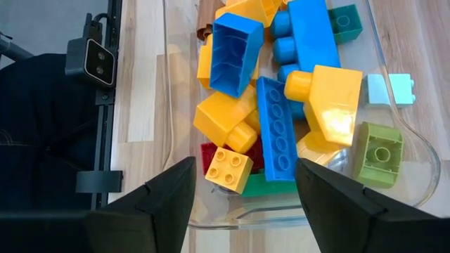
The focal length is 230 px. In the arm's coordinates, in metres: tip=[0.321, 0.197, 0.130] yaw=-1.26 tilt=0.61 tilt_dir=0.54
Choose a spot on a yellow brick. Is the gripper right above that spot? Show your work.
Yellow brick: at (230, 167)
Spot straight below the gripper: (255, 175)
Offset right in the picture ≈ -0.021 m
Offset up in the picture ≈ 0.006 m
Picture right, in the arm's axes = (cos(yaw), sin(yaw)) = (cos(-1.26), sin(-1.26)) = (0.306, -0.952)
Picture up, in the arm's axes = (-sin(yaw), cos(yaw)) = (0.952, 0.306)
Move = offset right · picture right + offset up · picture up = -0.021 · (0.306, -0.952) + 0.006 · (0.952, 0.306) = (-0.001, 0.022) m
Goal = tip + move = (0.321, 0.197) + (-0.001, 0.022) = (0.320, 0.219) m
Distance to move = √((-0.001)² + 0.022²) = 0.022 m
Lined up (within 0.02 m)? 0.022 ≥ 0.02, so no
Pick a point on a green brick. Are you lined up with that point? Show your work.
Green brick: at (380, 140)
Spot straight below the gripper: (255, 175)
Offset right in the picture ≈ 0.119 m
Offset up in the picture ≈ 0.032 m
Picture right, in the arm's axes = (cos(yaw), sin(yaw)) = (cos(-1.26), sin(-1.26)) = (0.306, -0.952)
Picture up, in the arm's axes = (-sin(yaw), cos(yaw)) = (0.952, 0.306)
Move = offset right · picture right + offset up · picture up = 0.119 · (0.306, -0.952) + 0.032 · (0.952, 0.306) = (0.067, -0.103) m
Goal = tip + move = (0.321, 0.197) + (0.067, -0.103) = (0.388, 0.094) m
Distance to move = √(0.067² + (-0.103)²) = 0.123 m
Lined up (within 0.02 m)? 0.123 ≥ 0.02, so no
